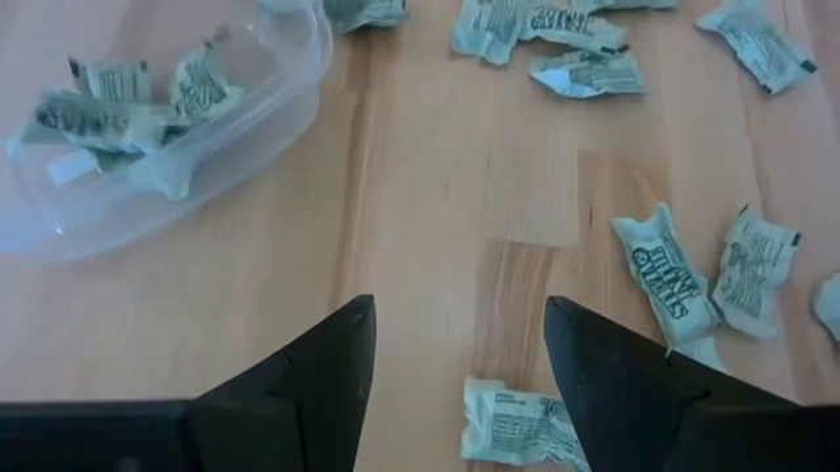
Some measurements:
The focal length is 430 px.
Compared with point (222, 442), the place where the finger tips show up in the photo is higher.
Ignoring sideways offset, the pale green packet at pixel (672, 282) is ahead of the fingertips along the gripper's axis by 2.3 inches.
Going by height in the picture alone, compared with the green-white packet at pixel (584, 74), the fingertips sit lower.
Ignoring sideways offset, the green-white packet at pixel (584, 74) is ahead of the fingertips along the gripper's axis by 4.6 inches.
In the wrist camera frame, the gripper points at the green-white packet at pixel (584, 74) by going up.
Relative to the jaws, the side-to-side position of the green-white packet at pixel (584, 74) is 2.6 inches right.
